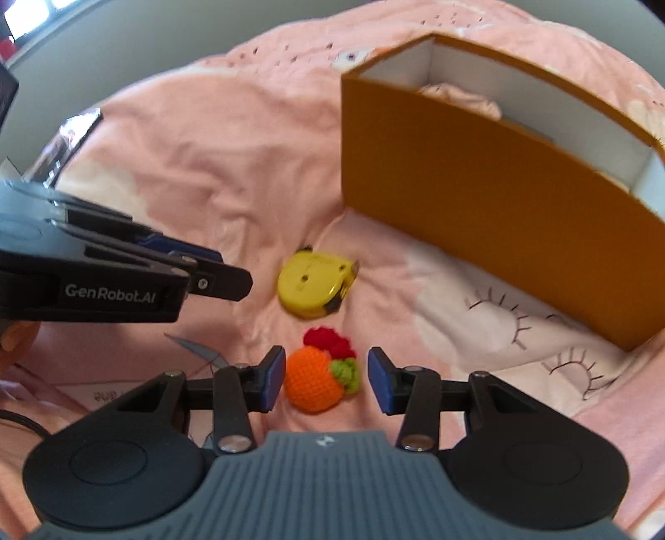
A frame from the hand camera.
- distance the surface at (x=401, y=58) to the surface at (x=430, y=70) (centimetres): 11.5
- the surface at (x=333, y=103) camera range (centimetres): 28.1
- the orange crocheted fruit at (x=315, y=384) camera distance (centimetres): 18.5
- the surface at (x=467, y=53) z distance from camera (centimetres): 25.1
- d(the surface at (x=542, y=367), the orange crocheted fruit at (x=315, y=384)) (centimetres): 17.1
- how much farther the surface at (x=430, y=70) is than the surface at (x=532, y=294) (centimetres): 8.8
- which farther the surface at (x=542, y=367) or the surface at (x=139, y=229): surface at (x=542, y=367)
